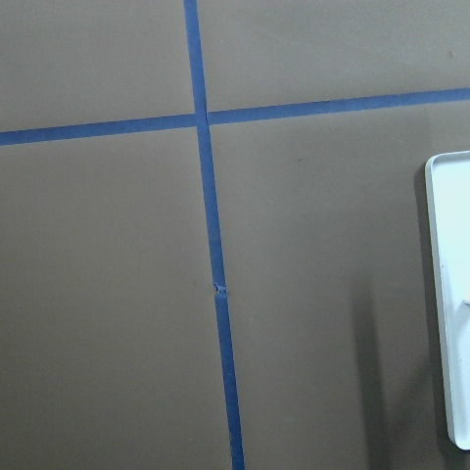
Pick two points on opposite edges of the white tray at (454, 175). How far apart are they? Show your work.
Physical size ~ 23.6 cm
Edges: (456, 153), (456, 443)
Size in the image = 443 - 153 = 290 px
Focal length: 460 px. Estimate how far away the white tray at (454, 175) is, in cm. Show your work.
Distance from the camera = focal length * physical size / size in the image = 460 * 23.6 / 290 = 37.4 cm
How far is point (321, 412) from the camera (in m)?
0.368
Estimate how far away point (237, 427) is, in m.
0.364
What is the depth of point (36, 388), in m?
0.353
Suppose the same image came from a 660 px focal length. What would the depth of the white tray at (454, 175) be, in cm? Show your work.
Distance from the camera = focal length * physical size / size in the image = 660 * 23.6 / 290 = 53.7 cm
